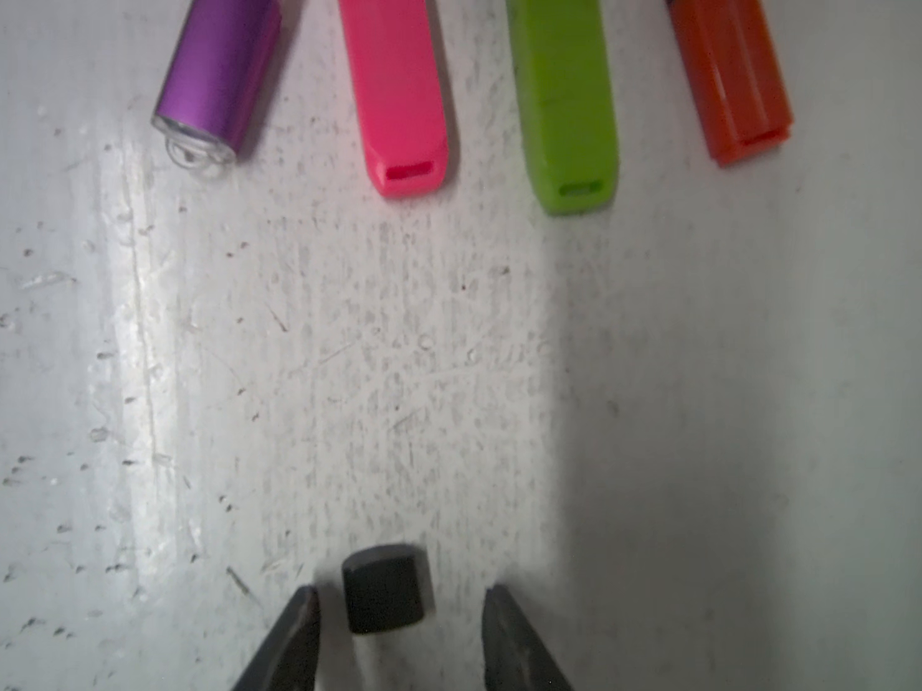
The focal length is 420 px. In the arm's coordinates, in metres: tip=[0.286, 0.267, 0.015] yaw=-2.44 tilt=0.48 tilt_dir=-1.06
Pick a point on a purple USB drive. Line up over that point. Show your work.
Purple USB drive: at (229, 32)
Spot straight below the gripper: (404, 609)
Offset right in the image ~ -0.037 m
Offset up in the image ~ 0.115 m
Image right, in the arm's axes = (cos(yaw), sin(yaw)) = (cos(-2.44), sin(-2.44)) = (-0.764, -0.645)
Image up, in the arm's axes = (-sin(yaw), cos(yaw)) = (0.645, -0.764)
Move = offset right * image right + offset up * image up = -0.037 * (-0.764, -0.645) + 0.115 * (0.645, -0.764) = (0.102, -0.064) m
Goal = tip + move = (0.286, 0.267) + (0.102, -0.064) = (0.388, 0.203) m
Length of the move = sqrt(0.102**2 + (-0.064)**2) = 0.120 m
Already lined up (within 0.02 m)? 0.120 >= 0.02, so no
